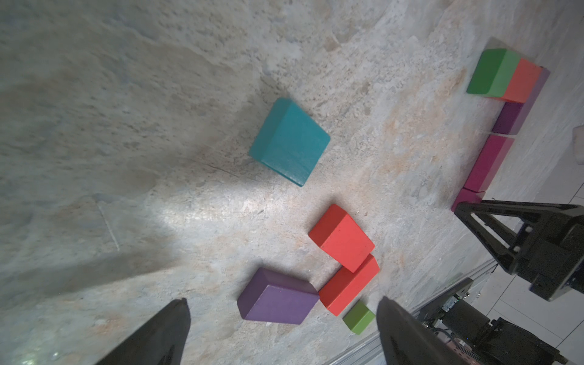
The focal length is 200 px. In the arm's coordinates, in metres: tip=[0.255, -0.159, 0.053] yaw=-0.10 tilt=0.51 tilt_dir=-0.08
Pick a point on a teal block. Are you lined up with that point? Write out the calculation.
Teal block: pixel (289, 142)
Going straight down, the gripper lands at: (251, 249)
Error right in the image ≈ 0.017 m
Error up in the image ≈ 0.064 m
Image right, in the arm's axes = (cos(yaw), sin(yaw)) = (cos(-0.10), sin(-0.10)) = (0.995, -0.100)
Image up, in the arm's axes = (-sin(yaw), cos(yaw)) = (0.100, 0.995)
Move = error right · image right + error up · image up = 0.017 · (0.995, -0.100) + 0.064 · (0.100, 0.995) = (0.023, 0.062) m
Goal = tip + move = (0.255, -0.159) + (0.023, 0.062) = (0.278, -0.097) m
Distance to move = √(0.023² + 0.062²) = 0.066 m
Lined up (within 0.02 m)? 0.066 ≥ 0.02, so no
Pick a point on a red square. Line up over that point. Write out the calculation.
Red square: pixel (521, 81)
Going straight down, the gripper lands at: (251, 249)
Error right in the image ≈ 0.250 m
Error up in the image ≈ 0.086 m
Image right, in the arm's axes = (cos(yaw), sin(yaw)) = (cos(-0.10), sin(-0.10)) = (0.995, -0.100)
Image up, in the arm's axes = (-sin(yaw), cos(yaw)) = (0.100, 0.995)
Move = error right · image right + error up · image up = 0.250 · (0.995, -0.100) + 0.086 · (0.100, 0.995) = (0.257, 0.061) m
Goal = tip + move = (0.255, -0.159) + (0.257, 0.061) = (0.512, -0.098) m
Distance to move = √(0.257² + 0.061²) = 0.264 m
Lined up before the move (within 0.02 m)? 0.264 ≥ 0.02, so no
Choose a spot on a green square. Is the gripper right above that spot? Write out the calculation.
Green square: pixel (489, 72)
Going straight down, the gripper lands at: (251, 249)
Error right in the image ≈ 0.198 m
Error up in the image ≈ 0.092 m
Image right, in the arm's axes = (cos(yaw), sin(yaw)) = (cos(-0.10), sin(-0.10)) = (0.995, -0.100)
Image up, in the arm's axes = (-sin(yaw), cos(yaw)) = (0.100, 0.995)
Move = error right · image right + error up · image up = 0.198 · (0.995, -0.100) + 0.092 · (0.100, 0.995) = (0.206, 0.072) m
Goal = tip + move = (0.255, -0.159) + (0.206, 0.072) = (0.461, -0.087) m
Distance to move = √(0.206² + 0.072²) = 0.218 m
Lined up (within 0.02 m)? 0.218 ≥ 0.02, so no
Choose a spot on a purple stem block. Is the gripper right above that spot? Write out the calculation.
Purple stem block: pixel (512, 117)
Going straight down, the gripper lands at: (251, 249)
Error right in the image ≈ 0.286 m
Error up in the image ≈ 0.055 m
Image right, in the arm's axes = (cos(yaw), sin(yaw)) = (cos(-0.10), sin(-0.10)) = (0.995, -0.100)
Image up, in the arm's axes = (-sin(yaw), cos(yaw)) = (0.100, 0.995)
Move = error right · image right + error up · image up = 0.286 · (0.995, -0.100) + 0.055 · (0.100, 0.995) = (0.290, 0.026) m
Goal = tip + move = (0.255, -0.159) + (0.290, 0.026) = (0.545, -0.133) m
Distance to move = √(0.290² + 0.026²) = 0.291 m
Lined up (within 0.02 m)? 0.291 ≥ 0.02, so no
